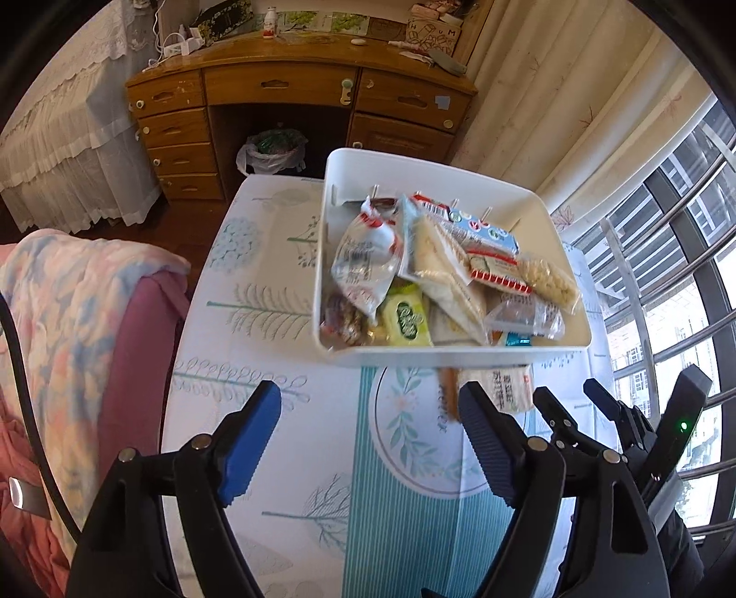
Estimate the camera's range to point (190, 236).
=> Roughly 1.021 m
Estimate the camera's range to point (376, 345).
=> Roughly 0.278 m
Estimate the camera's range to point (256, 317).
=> Roughly 0.291 m
